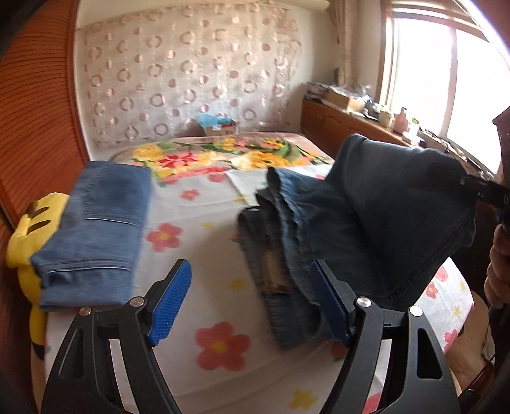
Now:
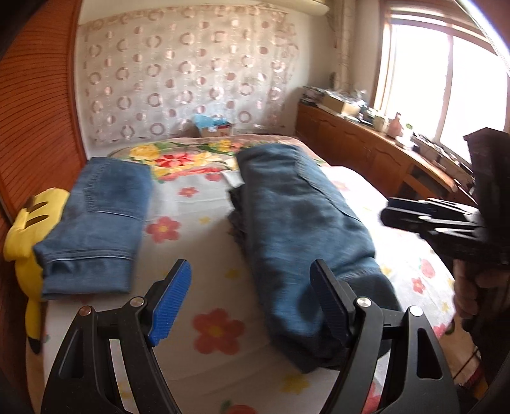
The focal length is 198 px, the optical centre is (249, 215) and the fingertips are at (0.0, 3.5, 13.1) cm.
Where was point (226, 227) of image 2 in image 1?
[230, 233]
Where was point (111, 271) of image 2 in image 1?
[109, 283]
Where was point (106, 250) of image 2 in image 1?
[103, 260]
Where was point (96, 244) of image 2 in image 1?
[92, 254]
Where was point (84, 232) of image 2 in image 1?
[81, 241]
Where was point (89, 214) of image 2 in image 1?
[86, 221]
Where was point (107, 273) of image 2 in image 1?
[105, 285]
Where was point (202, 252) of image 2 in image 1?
[205, 259]
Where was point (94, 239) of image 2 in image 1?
[91, 249]
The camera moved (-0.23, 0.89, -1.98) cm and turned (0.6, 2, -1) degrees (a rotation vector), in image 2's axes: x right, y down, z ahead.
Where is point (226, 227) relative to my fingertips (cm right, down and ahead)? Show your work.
Match in image 1: (230, 233)
Lens distortion: small
Without the rotation = (230, 233) rotated by (-0.6, -2, 1) degrees = (223, 235)
Disparity in y = 235 - 227 = 8 px, too small to triangulate
Depth by eye: about 29.8 cm
Right of the camera = (x - centre x) * depth / focal length = (226 - 249) * 29.8 / 198 = -3.5 cm
Down from the camera = (y - centre y) * depth / focal length = (227 - 215) * 29.8 / 198 = 1.8 cm
From the fingertips = (right, down, depth) - fingertips = (-3.5, 1.8, 29.8) - (0.0, 3.5, 13.1) = (-3.5, -1.7, 16.7) cm
Between the fingers? no
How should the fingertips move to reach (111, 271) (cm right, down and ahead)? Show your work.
Match in image 1: (109, 283)
Lens distortion: too large to triangulate
Depth by eye: about 18.4 cm
Right of the camera: about -16.3 cm
Down from the camera: about 6.6 cm
From the fingertips = (right, down, depth) - fingertips = (-16.3, 6.6, 18.4) - (0.0, 3.5, 13.1) = (-16.3, 3.1, 5.3) cm
Between the fingers? no
